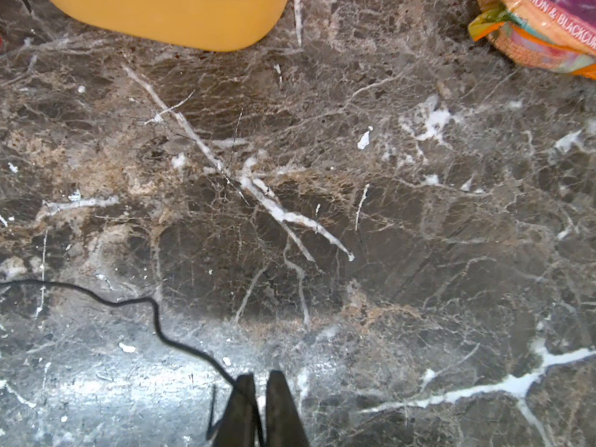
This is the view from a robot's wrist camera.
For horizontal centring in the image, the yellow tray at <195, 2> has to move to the right.
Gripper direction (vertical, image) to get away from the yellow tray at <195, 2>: down.
